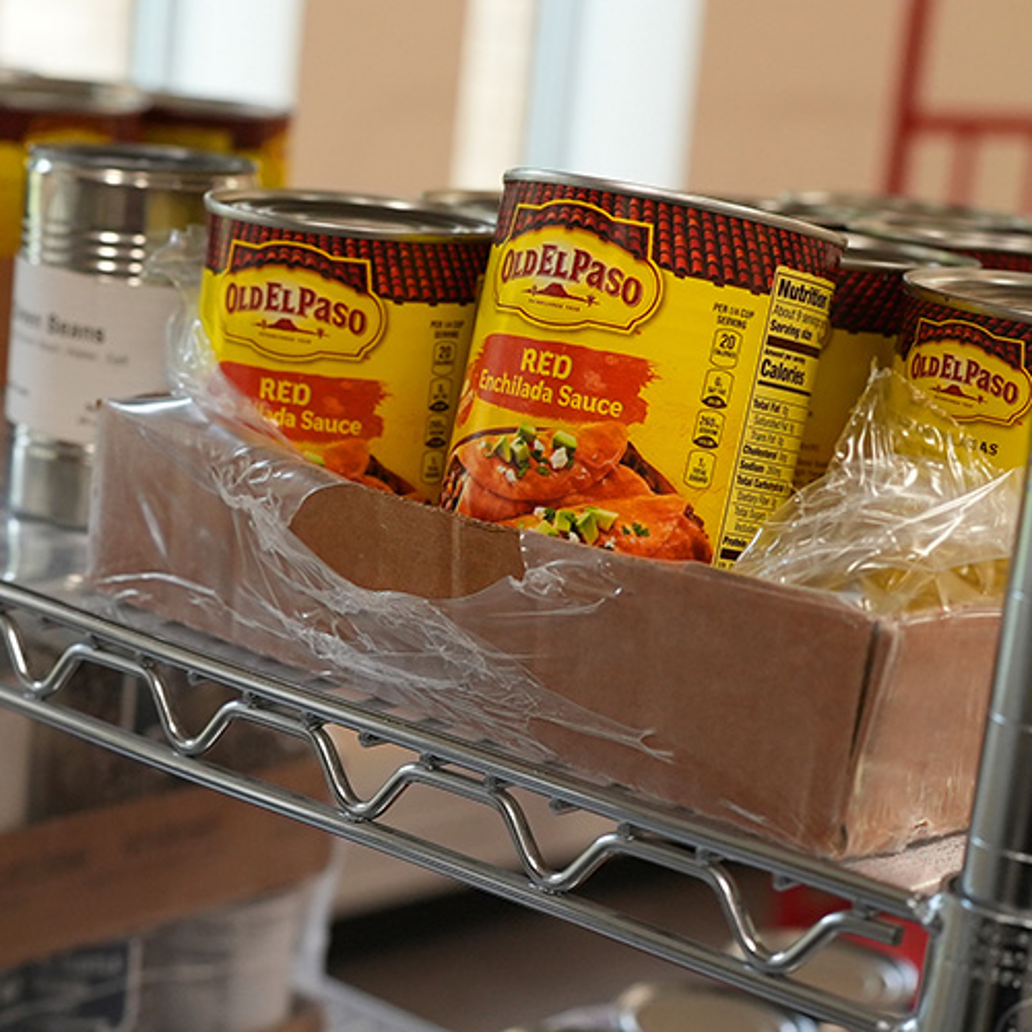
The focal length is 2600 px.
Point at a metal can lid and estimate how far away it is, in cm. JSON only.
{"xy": [675, 201], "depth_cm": 65.5}
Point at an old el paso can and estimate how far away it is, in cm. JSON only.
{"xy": [638, 368], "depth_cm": 66.1}
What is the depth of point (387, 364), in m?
0.714
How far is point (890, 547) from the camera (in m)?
0.645
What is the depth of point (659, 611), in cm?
63.4
